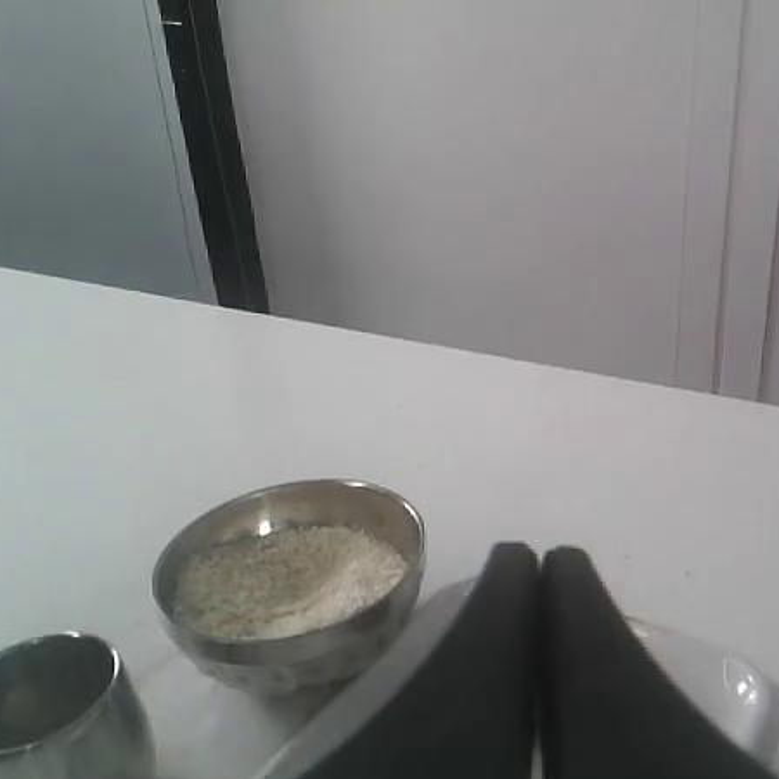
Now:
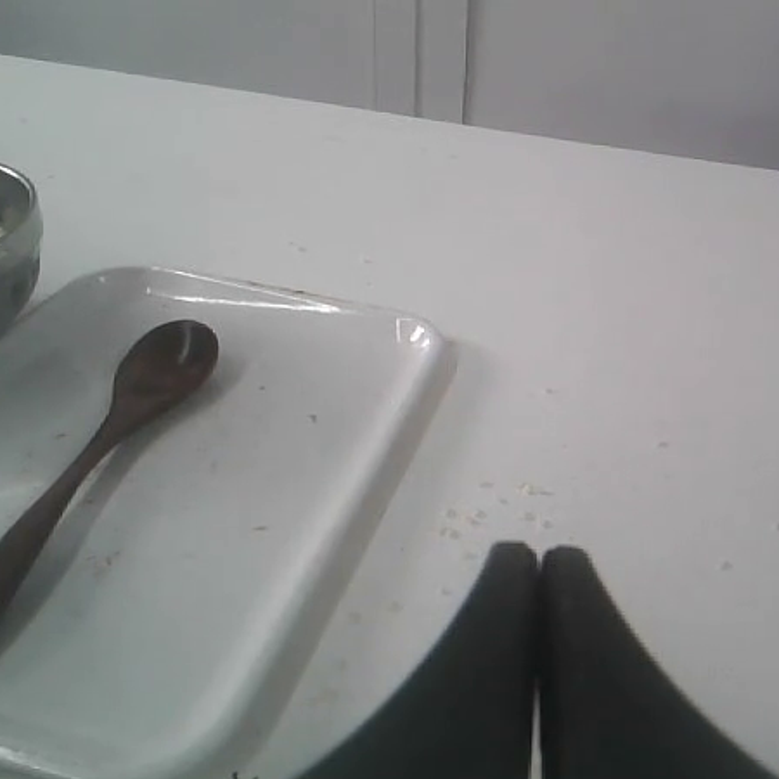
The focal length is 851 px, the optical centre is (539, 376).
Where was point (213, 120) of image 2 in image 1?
[553, 399]
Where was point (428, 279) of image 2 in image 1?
[753, 608]
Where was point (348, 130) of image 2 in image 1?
[671, 414]
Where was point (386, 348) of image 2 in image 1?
[714, 696]
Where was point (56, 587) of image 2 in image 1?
out of view
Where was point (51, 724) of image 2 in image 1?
out of view
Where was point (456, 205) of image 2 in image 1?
[778, 512]
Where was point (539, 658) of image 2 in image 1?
on the gripper
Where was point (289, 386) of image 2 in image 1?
hidden
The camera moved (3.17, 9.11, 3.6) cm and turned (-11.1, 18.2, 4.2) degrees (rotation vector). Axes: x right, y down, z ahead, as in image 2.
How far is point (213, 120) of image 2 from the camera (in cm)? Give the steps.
Match in image 1: (553, 399)
Lens distortion: small
Without the rotation = (553, 399) rotated by (11.1, -18.2, -4.2) degrees = (268, 238)
Parallax in y = 238 - 120 = 118 px
Pixels from centre = 238 - 376 = -138 px
Depth = (focal length * move down - pixels from centre * move ahead) / parallax = (851 * 9.11 - (-138) * 3.6) / 118 = (7752.61 - (-496.8)) / 118 = 8249.41 / 118 = 69.9 cm
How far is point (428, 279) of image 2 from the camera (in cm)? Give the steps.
Match in image 1: (753, 608)
Lens distortion: small
Without the rotation = (753, 608) rotated by (11.1, -18.2, -4.2) degrees = (485, 427)
Parallax in y = 427 - 279 = 148 px
Pixels from centre = 427 - 376 = 51 px
Depth = (focal length * move down - pixels from centre * move ahead) / parallax = (851 * 9.11 - 51 * 3.6) / 148 = (7752.61 - 183.6) / 148 = 7569.01 / 148 = 51.1 cm
